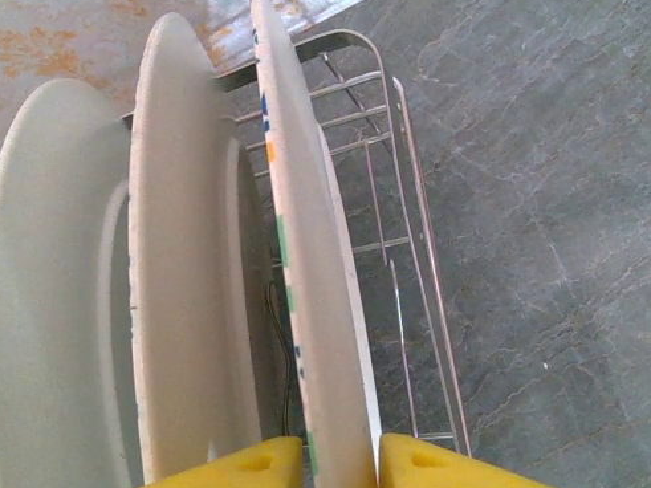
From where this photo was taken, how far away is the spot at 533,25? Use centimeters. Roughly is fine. Maybe 30 centimeters.
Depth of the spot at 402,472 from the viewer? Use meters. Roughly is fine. It's about 0.07 meters away.
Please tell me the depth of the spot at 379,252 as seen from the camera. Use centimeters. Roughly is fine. Looks like 32 centimeters.
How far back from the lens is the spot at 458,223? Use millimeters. About 305 millimeters.
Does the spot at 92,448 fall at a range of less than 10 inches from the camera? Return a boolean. True
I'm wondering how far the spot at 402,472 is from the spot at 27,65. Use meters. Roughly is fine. ~0.36 meters
